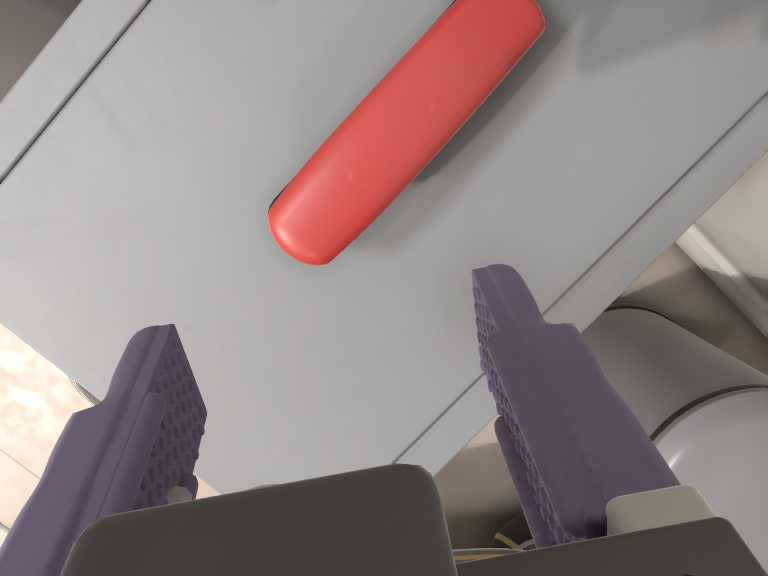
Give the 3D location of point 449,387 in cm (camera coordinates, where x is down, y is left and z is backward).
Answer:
(5.2, -3.4, -33.0)

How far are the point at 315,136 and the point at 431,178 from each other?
58mm

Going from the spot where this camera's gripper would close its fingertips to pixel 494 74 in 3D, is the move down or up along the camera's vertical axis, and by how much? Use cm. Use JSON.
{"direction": "up", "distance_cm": 9.7}

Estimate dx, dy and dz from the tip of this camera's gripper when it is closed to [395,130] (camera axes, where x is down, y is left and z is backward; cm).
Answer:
(-7.4, -1.7, -8.7)

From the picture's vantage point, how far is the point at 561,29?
0.294 meters

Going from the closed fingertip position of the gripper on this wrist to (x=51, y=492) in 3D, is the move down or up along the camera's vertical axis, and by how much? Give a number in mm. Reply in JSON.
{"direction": "down", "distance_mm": 20}

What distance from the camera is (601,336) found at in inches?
34.51

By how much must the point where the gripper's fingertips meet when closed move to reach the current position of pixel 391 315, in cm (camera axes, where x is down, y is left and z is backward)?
(0.0, -1.6, -16.3)

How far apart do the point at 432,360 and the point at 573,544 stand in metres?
0.256

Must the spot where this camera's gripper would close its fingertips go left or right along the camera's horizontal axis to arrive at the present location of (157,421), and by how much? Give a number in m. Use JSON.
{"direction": "left", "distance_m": 0.031}

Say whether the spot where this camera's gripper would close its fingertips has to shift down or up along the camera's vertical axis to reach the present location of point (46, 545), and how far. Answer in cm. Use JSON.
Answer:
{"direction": "down", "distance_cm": 2.4}

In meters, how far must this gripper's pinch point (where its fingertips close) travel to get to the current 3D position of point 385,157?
0.110

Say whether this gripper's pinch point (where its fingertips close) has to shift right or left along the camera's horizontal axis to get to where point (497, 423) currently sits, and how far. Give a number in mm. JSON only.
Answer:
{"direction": "right", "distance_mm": 37}

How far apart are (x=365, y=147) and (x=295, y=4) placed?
0.091 meters

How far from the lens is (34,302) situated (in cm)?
31.1

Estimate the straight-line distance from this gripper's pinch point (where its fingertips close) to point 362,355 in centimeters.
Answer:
16.8

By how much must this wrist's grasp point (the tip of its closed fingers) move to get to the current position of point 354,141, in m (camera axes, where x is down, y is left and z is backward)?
(-0.070, -0.001, -0.087)

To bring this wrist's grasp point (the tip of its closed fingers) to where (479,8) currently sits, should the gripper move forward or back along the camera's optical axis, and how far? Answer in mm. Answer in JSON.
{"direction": "forward", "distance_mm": 90}

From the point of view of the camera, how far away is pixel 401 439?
0.335m

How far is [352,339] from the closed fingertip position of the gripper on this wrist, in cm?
16.5
